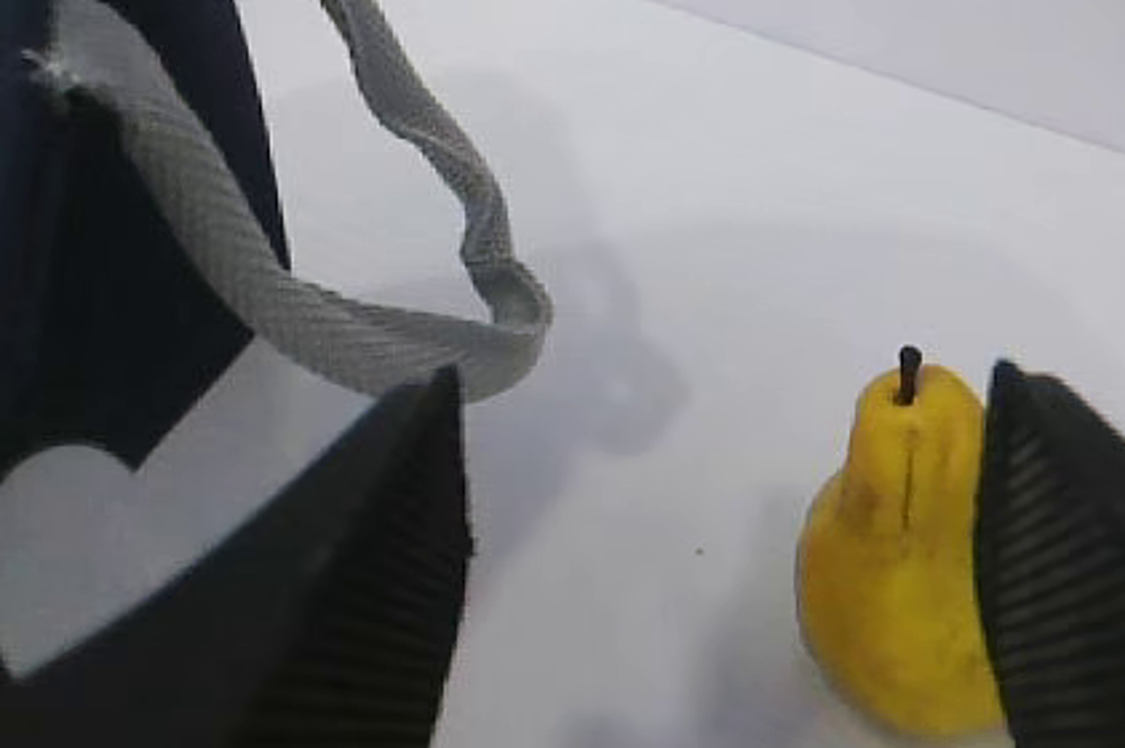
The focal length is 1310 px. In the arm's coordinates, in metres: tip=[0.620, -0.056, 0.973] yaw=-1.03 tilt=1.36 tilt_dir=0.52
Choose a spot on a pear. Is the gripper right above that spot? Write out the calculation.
Pear: at (901, 543)
Where the gripper would land: below the image
Gap right in the image ≈ 0.051 m
Gap up in the image ≈ 0.094 m
Image right, in the arm's axes = (cos(yaw), sin(yaw)) = (cos(-1.03), sin(-1.03)) = (0.515, -0.857)
Image up, in the arm's axes = (-sin(yaw), cos(yaw)) = (0.857, 0.515)
Move = gap right × image right + gap up × image up = 0.051 × (0.515, -0.857) + 0.094 × (0.857, 0.515) = (0.107, 0.005) m
Goal = tip + move = (0.620, -0.056) + (0.107, 0.005) = (0.727, -0.051) m
Distance to move = √(0.107² + 0.005²) = 0.107 m
Lined up (within 0.02 m)? 0.107 ≥ 0.02, so no
